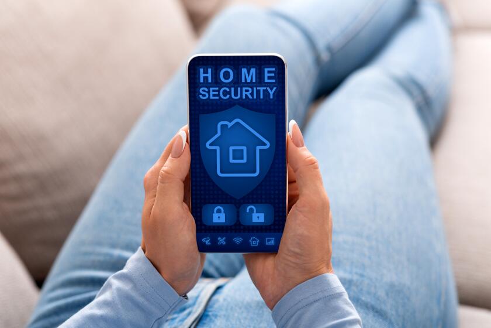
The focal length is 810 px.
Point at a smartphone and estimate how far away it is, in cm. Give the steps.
Position in the image: (238, 151)
Edges: (236, 55), (239, 252)
Apparent size = √((239 - 236)² + (252 - 55)²) = 197 px
Physical size ≈ 14.3 cm
Depth = focal length · physical size / apparent size = 810 · 14.3 / 197 = 58.8 cm
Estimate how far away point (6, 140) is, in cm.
78.0
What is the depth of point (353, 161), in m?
0.774
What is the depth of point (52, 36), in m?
0.844
